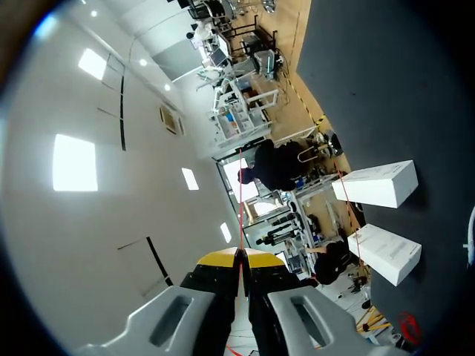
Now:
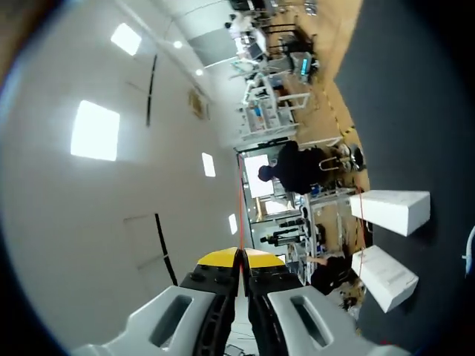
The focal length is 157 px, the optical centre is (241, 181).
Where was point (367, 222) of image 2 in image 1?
[356, 203]
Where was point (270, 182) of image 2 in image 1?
[253, 184]
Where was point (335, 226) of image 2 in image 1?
[327, 213]
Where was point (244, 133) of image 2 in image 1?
[220, 140]
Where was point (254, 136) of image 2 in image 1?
[230, 142]
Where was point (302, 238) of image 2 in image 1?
[296, 232]
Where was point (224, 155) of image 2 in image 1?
[204, 166]
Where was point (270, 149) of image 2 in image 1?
[248, 152]
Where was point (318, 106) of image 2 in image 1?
[288, 100]
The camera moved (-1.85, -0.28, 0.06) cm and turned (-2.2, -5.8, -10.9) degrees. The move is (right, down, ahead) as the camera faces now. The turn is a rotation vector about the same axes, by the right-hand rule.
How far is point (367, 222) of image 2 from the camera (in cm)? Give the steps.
Match in image 1: (356, 203)
Lens distortion: too large to triangulate
Estimated depth ~ 66.1 cm
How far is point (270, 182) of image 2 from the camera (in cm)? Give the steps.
Match in image 1: (253, 184)
Lens distortion: small
With the camera's turn undone = (253, 184) rotated by (2.2, 5.8, 10.9) degrees = (269, 182)
Shift in x = 269 - 270 = -1 px, too small to triangulate
Estimated depth ~ 230.2 cm
